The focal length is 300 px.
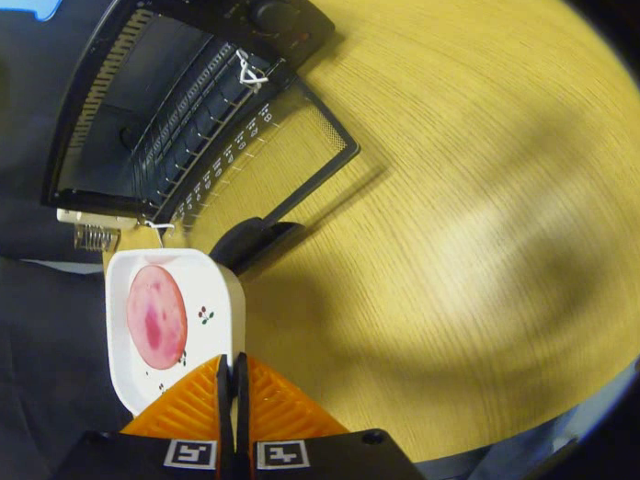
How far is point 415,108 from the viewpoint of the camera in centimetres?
18.3

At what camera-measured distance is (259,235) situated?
221mm

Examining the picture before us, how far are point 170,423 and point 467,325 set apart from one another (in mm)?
163

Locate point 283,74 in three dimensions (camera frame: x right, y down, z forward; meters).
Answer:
(-0.022, -0.166, 0.222)

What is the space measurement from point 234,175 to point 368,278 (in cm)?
18.5

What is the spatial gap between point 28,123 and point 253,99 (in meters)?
0.618

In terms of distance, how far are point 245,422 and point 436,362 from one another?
0.130m

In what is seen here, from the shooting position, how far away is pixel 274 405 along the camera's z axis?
0.095m

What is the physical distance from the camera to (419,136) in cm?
18.2

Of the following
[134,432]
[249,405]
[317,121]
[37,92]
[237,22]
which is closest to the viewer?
[134,432]

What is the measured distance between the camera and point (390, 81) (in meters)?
0.193

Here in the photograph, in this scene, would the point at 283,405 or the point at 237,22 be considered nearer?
the point at 283,405

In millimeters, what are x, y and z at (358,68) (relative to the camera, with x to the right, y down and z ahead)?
(43, -162, 208)

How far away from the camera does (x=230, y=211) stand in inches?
11.41

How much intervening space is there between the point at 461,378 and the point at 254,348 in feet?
0.583

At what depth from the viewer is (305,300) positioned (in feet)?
0.728

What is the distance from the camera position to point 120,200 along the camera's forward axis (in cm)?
29.1

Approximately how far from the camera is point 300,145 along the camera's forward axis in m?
0.245

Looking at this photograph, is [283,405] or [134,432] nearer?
[134,432]

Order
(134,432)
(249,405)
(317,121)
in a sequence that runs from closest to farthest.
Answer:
(134,432)
(249,405)
(317,121)

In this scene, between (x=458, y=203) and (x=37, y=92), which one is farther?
(x=37, y=92)

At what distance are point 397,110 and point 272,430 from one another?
0.728 ft

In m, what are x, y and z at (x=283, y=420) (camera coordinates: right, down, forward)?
(-0.008, 0.073, 0.085)
